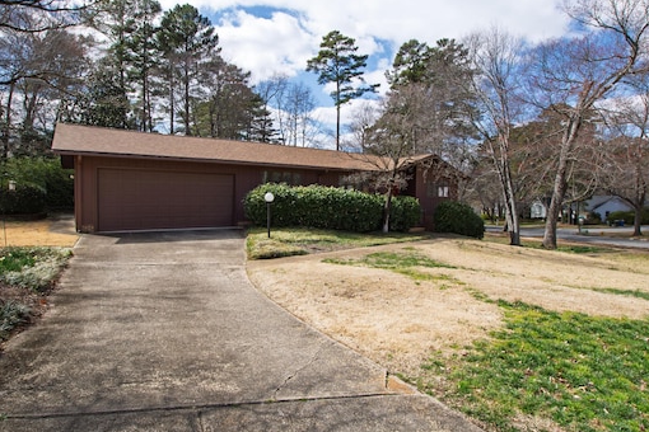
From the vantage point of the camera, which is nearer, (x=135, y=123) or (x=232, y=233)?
(x=232, y=233)

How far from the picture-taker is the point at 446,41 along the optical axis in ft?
100

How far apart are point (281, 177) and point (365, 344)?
1251 centimetres

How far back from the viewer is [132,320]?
4554 millimetres

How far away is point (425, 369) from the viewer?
354 cm

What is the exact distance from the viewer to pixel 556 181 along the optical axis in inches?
706

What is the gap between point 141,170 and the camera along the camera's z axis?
42.7ft

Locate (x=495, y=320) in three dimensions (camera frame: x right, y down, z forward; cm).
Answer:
(210, 129, 495)

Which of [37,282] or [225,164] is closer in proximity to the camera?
[37,282]

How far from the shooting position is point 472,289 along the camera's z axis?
6756 millimetres

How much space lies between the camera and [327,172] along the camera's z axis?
17.2 meters

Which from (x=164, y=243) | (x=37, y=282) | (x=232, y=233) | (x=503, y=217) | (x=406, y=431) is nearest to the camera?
(x=406, y=431)

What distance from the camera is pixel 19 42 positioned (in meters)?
12.2

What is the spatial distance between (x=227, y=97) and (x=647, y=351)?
2890 cm

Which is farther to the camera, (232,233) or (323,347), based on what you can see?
(232,233)

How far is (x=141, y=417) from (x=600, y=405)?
3226 millimetres

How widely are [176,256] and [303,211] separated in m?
5.42

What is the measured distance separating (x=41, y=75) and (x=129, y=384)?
6523 millimetres

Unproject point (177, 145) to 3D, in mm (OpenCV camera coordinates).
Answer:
(-5536, -2666, 14746)

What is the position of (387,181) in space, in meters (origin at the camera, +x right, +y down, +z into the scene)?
(2.42, -1.36, 15.29)

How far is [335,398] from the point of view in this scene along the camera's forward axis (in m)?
2.96

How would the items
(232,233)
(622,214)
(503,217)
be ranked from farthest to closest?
(503,217) → (622,214) → (232,233)

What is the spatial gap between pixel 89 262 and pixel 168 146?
286 inches
